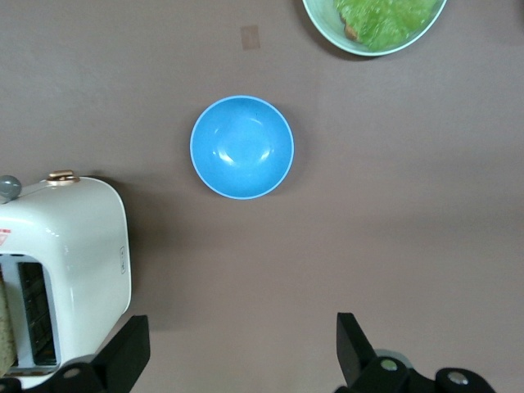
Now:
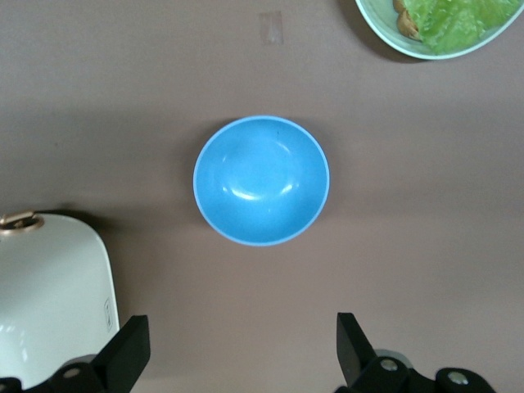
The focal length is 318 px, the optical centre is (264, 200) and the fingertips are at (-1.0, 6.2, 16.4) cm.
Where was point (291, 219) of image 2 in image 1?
[267, 178]
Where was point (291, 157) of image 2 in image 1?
[267, 132]
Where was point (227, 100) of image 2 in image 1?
[218, 89]
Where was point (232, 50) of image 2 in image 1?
[221, 53]
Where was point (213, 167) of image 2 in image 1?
[205, 136]
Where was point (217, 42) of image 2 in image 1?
[209, 48]
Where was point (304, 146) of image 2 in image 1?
[276, 123]
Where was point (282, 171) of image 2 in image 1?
[261, 142]
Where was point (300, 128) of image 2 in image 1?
[269, 105]
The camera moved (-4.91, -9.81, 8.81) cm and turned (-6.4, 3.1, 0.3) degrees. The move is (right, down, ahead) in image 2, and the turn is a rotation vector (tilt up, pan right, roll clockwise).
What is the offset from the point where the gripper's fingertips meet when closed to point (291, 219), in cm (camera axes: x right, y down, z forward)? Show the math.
Match in image 1: (267, 178)
Lens distortion: small
Without the rotation = (267, 178) rotated by (6.4, -3.1, -0.3) degrees = (249, 142)
Disparity in y = 142 − 219 = -77 px
Pixels from centre = 142 − 200 = -58 px
Depth = (focal length × move down − pixels from centre × move ahead) ÷ disparity = (318 × (-9.81) − (-58) × 8.81) ÷ (-77) = (-3119.58 − (-510.98)) ÷ (-77) = -2608.6 ÷ (-77) = 33.9 cm
Right of the camera = (x − centre x) × depth ÷ focal length = (291 − 264) × 33.9 ÷ 318 = 2.9 cm
Down from the camera = (y − centre y) × depth ÷ focal length = (219 − 200) × 33.9 ÷ 318 = 2.0 cm
From the fingertips = (right, down, depth) − fingertips = (2.9, 2.0, 33.9) − (-1.0, 6.2, 16.4) = (3.9, -4.2, 17.5) cm
Would the fingertips close on that exact spot? no
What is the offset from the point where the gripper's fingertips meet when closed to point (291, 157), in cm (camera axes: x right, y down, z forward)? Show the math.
Match in image 1: (267, 132)
Lens distortion: small
Without the rotation = (267, 132) rotated by (6.4, -3.1, -0.3) degrees = (249, 94)
Disparity in y = 94 − 157 = -63 px
Pixels from centre = 94 − 200 = -106 px
Depth = (focal length × move down − pixels from centre × move ahead) ÷ disparity = (318 × (-9.81) − (-106) × 8.81) ÷ (-63) = (-3119.58 − (-933.86)) ÷ (-63) = -2185.72 ÷ (-63) = 34.7 cm
Right of the camera = (x − centre x) × depth ÷ focal length = (291 − 264) × 34.7 ÷ 318 = 2.9 cm
Down from the camera = (y − centre y) × depth ÷ focal length = (157 − 200) × 34.7 ÷ 318 = -4.7 cm
From the fingertips = (right, down, depth) − fingertips = (2.9, -4.7, 34.7) − (-1.0, 6.2, 16.4) = (3.9, -10.9, 18.3) cm
Would the fingertips close on that exact spot? no
